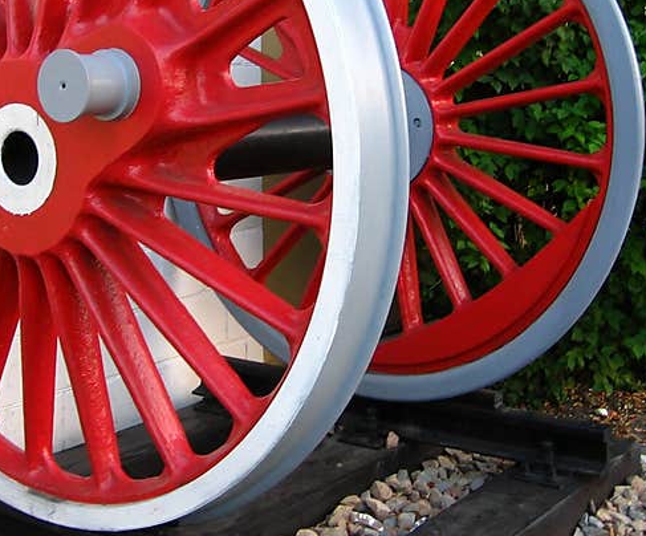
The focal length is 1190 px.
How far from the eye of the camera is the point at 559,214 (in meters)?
4.80

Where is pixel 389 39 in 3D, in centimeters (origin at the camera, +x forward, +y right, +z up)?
(224, 12, 43)

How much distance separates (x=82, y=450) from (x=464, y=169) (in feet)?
5.07

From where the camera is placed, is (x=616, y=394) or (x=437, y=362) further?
(x=616, y=394)

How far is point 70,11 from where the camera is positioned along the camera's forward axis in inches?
102

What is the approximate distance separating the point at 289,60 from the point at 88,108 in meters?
1.89

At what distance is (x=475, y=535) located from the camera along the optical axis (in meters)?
3.32

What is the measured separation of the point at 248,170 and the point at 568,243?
1.09 m

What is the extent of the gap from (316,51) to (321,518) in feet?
5.94

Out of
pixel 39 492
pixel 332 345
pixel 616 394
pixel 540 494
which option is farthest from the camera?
pixel 616 394

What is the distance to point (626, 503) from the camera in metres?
3.76

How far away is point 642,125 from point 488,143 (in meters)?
0.50

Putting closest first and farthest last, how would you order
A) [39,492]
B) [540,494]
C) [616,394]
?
1. [39,492]
2. [540,494]
3. [616,394]

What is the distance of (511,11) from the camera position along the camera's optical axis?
4.44 m

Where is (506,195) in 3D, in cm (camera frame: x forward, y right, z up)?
(384, 58, 23)

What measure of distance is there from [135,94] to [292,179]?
1921 mm

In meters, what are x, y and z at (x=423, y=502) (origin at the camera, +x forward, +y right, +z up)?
(3.80, 0.31, -0.73)

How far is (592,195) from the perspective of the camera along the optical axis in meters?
4.57

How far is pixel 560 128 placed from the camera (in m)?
4.46

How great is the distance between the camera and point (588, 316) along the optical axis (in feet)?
16.2

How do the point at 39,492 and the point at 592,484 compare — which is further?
the point at 592,484

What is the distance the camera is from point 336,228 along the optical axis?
2227 mm

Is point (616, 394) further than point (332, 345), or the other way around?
point (616, 394)
